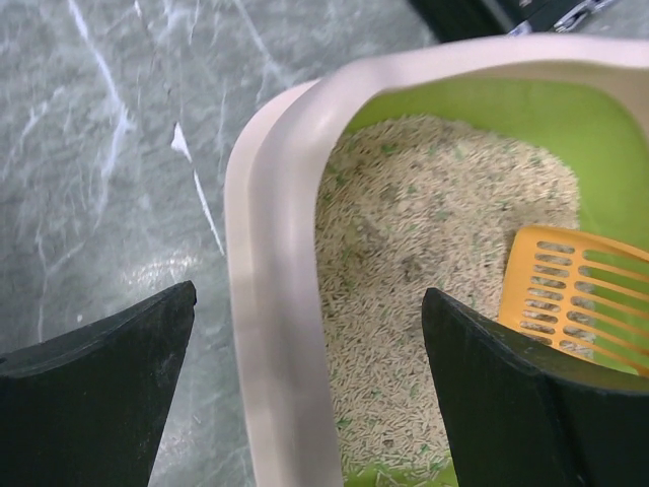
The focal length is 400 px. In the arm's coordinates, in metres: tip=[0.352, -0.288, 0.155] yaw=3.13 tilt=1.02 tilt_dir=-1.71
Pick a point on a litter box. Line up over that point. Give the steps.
Litter box: at (564, 93)
Where the gripper would land: (307, 293)
Gap right in the picture ~ 0.175 m
Gap up in the picture ~ 0.130 m
Picture right, in the arm's axes = (cos(yaw), sin(yaw)) = (cos(3.13), sin(3.13)) = (-1.000, 0.012)
Picture up, in the arm's axes = (-sin(yaw), cos(yaw)) = (-0.012, -1.000)
Move = gap right * picture right + gap up * picture up = 0.175 * (-1.000, 0.012) + 0.130 * (-0.012, -1.000) = (-0.177, -0.128) m
New position = tip + move = (0.352, -0.288) + (-0.177, -0.128) = (0.175, -0.416) m
Distance to move = sqrt((-0.177)**2 + (-0.128)**2) = 0.218 m
Already lined up (within 0.02 m)? 0.218 >= 0.02, so no
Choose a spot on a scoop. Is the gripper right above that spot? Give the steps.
Scoop: at (602, 322)
Where the gripper would land: (307, 293)
Gap right in the picture ~ 0.243 m
Gap up in the picture ~ -0.018 m
Picture right, in the arm's axes = (cos(yaw), sin(yaw)) = (cos(3.13), sin(3.13)) = (-1.000, 0.012)
Picture up, in the arm's axes = (-sin(yaw), cos(yaw)) = (-0.012, -1.000)
Move = gap right * picture right + gap up * picture up = 0.243 * (-1.000, 0.012) + (-0.018) * (-0.012, -1.000) = (-0.243, 0.021) m
New position = tip + move = (0.352, -0.288) + (-0.243, 0.021) = (0.109, -0.267) m
Distance to move = sqrt((-0.243)**2 + 0.021**2) = 0.244 m
Lined up (within 0.02 m)? 0.244 >= 0.02, so no
